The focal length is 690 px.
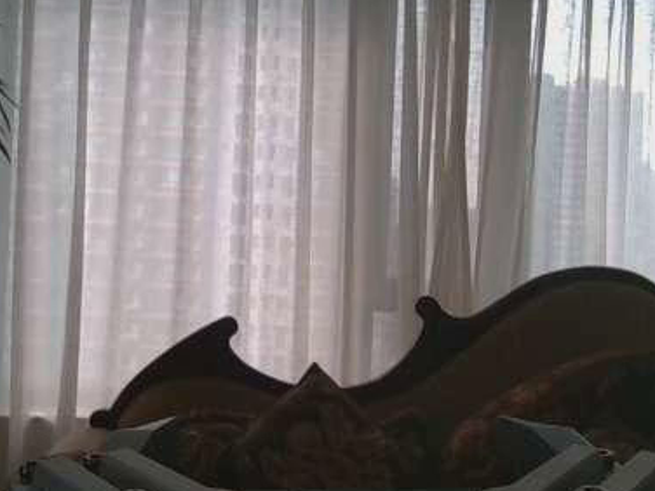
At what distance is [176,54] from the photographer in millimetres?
2397

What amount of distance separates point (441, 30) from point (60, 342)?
1757 mm

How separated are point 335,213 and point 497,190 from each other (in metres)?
0.618

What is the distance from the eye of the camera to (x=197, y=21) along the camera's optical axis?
94.94 inches

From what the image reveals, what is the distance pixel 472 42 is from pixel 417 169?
52.9 centimetres

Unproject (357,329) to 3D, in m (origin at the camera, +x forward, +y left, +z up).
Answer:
(2.447, -0.106, -0.301)

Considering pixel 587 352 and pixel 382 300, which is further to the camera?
pixel 382 300

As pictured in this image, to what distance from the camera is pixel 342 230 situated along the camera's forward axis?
245.1 cm

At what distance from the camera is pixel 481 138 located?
256.4 cm

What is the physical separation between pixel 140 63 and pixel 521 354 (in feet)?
5.212

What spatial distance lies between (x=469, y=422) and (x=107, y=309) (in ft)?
4.301

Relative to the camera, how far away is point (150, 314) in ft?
7.718

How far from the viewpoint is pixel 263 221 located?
2.421 meters

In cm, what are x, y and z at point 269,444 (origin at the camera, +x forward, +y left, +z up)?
(145.8, 12.7, -43.0)

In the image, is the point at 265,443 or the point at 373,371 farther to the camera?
the point at 373,371

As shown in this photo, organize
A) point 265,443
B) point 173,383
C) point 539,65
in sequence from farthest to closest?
point 539,65
point 173,383
point 265,443

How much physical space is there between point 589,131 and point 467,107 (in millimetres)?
488

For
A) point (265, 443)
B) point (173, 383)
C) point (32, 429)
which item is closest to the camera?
point (265, 443)

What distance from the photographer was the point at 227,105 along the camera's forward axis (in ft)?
7.930

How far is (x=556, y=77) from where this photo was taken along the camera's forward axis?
2.620 meters

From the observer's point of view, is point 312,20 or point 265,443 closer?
point 265,443

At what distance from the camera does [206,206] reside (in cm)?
239.4

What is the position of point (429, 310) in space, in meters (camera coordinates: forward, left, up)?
(1.882, -0.277, -0.178)
